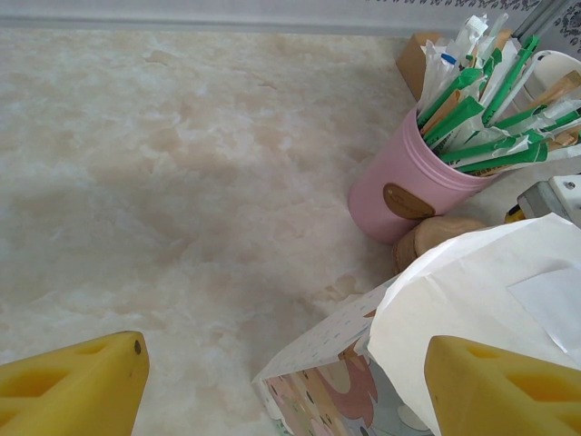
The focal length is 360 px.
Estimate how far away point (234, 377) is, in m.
0.338
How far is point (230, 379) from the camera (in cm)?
33.6
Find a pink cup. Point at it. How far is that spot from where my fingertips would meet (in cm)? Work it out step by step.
Where the fingertips would meet: at (287, 351), depth ~ 9.4 cm
Pink cup: at (406, 186), depth ~ 35.5 cm
Ahead = object depth - fingertip depth = 35.5 - 9.4 = 26.1 cm
Right of the fingertips ~ 12.0 cm
Down from the fingertips ~ -6.8 cm
Distance = sqrt(ahead**2 + right**2 + down**2) = sqrt(26.1**2 + 12.0**2 + (-6.8)**2) = 29.5 cm
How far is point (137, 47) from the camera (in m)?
0.494
